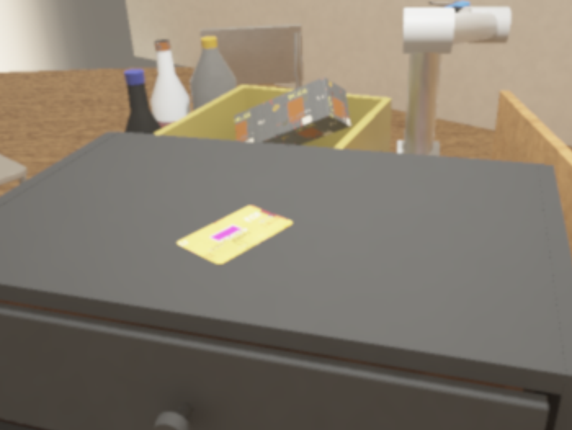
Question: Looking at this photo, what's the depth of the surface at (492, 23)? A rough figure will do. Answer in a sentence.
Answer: The distance between the lens and the surface at (492, 23) is 45 in.

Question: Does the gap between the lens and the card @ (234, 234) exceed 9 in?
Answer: yep

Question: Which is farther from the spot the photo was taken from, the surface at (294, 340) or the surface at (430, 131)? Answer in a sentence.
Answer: Of the surface at (294, 340) and the surface at (430, 131), the more remote from the camera is the surface at (430, 131).

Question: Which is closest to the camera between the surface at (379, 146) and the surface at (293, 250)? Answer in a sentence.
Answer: From the camera's viewpoint, the closer of the surface at (379, 146) and the surface at (293, 250) is the surface at (293, 250).

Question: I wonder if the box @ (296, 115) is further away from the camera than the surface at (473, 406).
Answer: yep

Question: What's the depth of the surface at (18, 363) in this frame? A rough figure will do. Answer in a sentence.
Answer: The camera depth at the surface at (18, 363) is 19 in.

